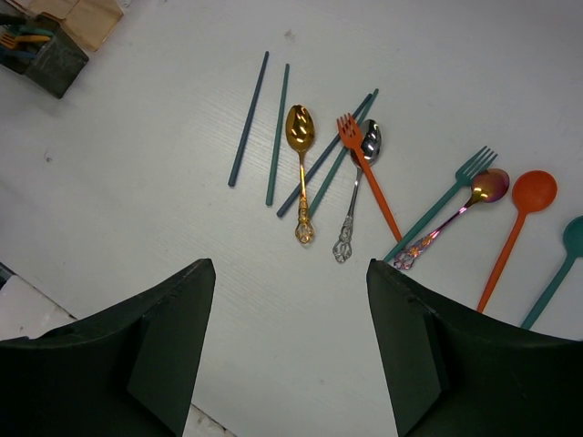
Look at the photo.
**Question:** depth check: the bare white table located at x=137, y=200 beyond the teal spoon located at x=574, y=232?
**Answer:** yes

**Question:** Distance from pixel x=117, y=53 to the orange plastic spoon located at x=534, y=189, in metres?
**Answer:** That's roughly 0.547 metres.

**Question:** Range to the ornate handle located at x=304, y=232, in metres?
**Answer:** 0.398 metres from the camera.

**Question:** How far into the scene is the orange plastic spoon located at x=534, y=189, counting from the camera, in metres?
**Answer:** The depth is 0.373 metres.

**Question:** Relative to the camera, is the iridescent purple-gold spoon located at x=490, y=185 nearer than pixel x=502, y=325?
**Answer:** no

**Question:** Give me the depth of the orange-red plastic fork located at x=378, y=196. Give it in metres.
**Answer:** Maybe 0.399 metres.

